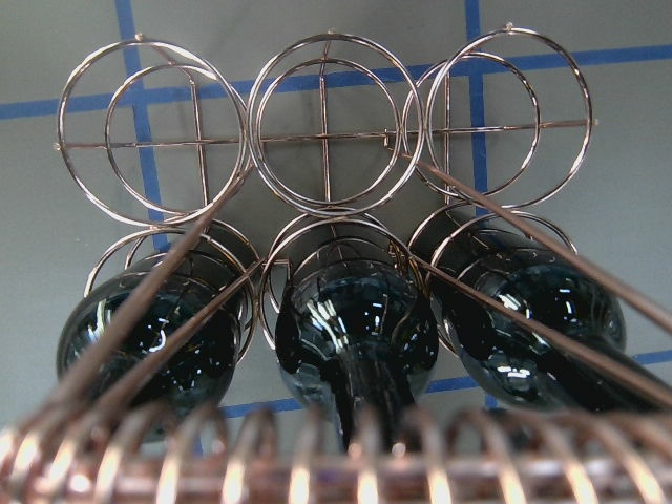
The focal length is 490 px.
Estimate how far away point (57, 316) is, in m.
0.354
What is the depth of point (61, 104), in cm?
32.6
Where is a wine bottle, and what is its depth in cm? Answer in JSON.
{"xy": [358, 336], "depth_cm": 17.6}
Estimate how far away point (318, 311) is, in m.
0.190
